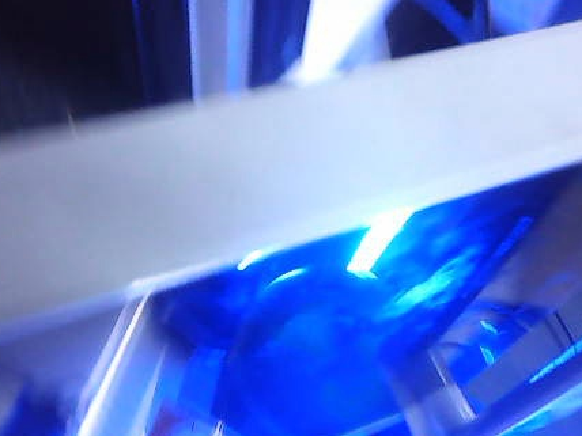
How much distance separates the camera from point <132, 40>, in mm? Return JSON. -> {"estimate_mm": 340}
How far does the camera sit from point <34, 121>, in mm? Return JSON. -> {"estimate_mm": 382}
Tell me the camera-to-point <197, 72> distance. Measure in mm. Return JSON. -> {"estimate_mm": 384}
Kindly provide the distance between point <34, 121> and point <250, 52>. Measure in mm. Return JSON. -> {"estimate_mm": 137}
